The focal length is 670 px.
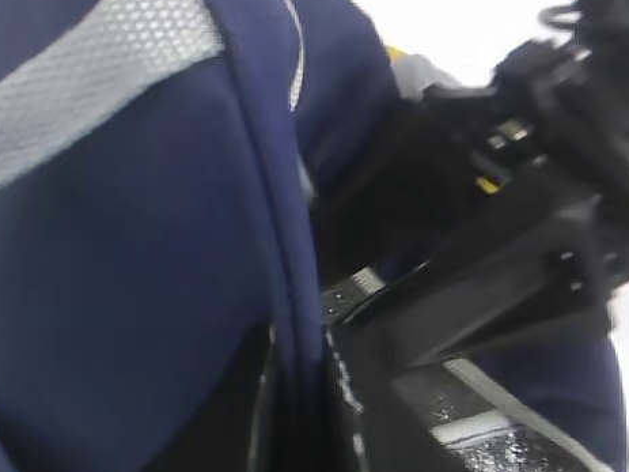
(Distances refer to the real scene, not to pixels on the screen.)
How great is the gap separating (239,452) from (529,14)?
60.7cm

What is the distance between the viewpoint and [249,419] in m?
0.09

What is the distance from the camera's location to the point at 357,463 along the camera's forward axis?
0.08m

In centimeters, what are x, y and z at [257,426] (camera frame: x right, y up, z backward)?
(-0.7, -2.4, -8.4)

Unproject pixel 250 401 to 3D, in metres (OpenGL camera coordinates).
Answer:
(-0.008, -0.022, -0.090)

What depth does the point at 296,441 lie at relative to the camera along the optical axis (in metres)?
0.10

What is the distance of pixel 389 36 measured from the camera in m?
0.51

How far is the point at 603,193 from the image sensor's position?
0.16 meters

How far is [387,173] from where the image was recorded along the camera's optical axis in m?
0.20

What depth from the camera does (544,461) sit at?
0.20 metres

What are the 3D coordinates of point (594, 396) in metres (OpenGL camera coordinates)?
(0.081, -0.046, -0.201)

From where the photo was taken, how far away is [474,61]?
543mm

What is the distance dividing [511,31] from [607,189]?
1.527 ft

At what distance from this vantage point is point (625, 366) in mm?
494

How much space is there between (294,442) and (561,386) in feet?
0.42
